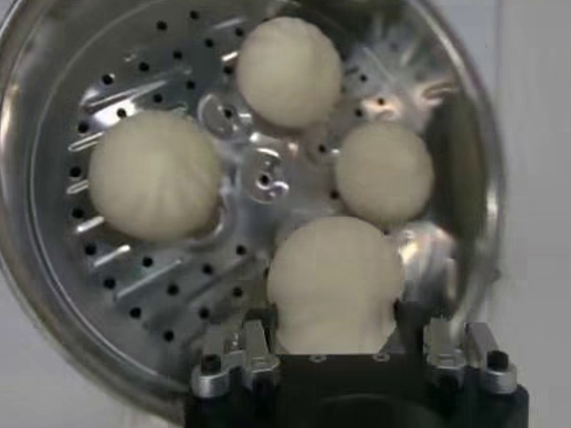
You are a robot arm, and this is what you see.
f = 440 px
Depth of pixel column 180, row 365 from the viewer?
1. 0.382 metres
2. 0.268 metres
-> 2.
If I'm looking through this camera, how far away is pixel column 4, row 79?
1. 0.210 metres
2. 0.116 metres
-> 1.
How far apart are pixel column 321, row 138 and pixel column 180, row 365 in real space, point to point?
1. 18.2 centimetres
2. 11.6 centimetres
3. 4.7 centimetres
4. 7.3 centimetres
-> 1.
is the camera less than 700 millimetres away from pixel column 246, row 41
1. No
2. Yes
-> 2.
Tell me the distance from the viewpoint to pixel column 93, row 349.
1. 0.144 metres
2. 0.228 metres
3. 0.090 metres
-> 2.
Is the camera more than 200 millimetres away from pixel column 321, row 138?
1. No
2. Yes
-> 2.
